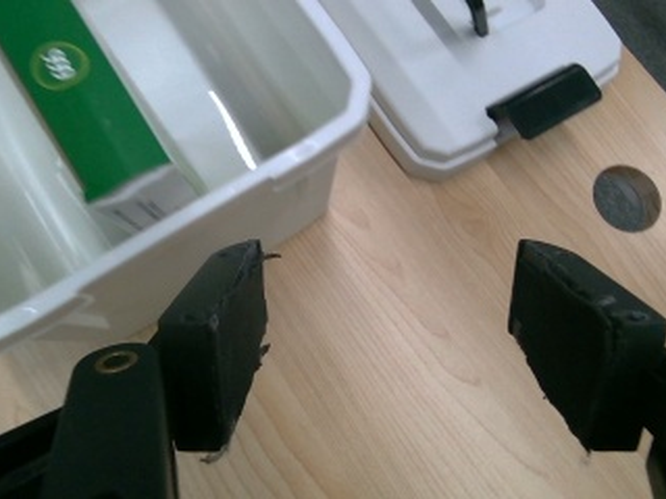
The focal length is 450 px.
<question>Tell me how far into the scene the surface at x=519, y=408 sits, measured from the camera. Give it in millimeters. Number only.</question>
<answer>265</answer>
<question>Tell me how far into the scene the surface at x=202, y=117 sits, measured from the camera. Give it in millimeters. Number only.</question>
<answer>297</answer>
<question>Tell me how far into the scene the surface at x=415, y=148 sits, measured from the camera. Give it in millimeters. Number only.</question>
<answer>281</answer>
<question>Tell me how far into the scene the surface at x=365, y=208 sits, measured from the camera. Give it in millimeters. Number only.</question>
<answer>290</answer>
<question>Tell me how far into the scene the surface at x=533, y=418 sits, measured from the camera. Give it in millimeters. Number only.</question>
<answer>263</answer>
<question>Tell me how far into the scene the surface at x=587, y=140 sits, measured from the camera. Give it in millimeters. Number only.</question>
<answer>309</answer>
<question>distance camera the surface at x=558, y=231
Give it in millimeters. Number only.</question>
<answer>292</answer>
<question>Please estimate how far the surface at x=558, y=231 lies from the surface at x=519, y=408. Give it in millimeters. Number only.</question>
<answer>117</answer>
